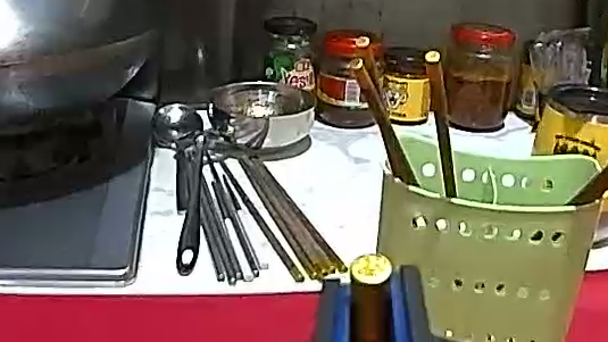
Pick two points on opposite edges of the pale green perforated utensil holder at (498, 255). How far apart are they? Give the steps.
Real span ≈ 13.1 cm
Edge pixels: (378, 244), (584, 269)
Apparent span = √((584 − 378)² + (269 − 244)²) = 208 px
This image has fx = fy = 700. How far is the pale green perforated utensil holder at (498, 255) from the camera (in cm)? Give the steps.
Distance from the camera = focal length × real span ÷ apparent span = 700 × 13.1 ÷ 208 = 44.1 cm
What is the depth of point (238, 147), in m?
0.774
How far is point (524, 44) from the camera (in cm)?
96.6
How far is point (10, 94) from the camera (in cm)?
52.8
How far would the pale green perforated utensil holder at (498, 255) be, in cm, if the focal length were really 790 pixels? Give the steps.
Distance from the camera = focal length × real span ÷ apparent span = 790 × 13.1 ÷ 208 = 49.8 cm
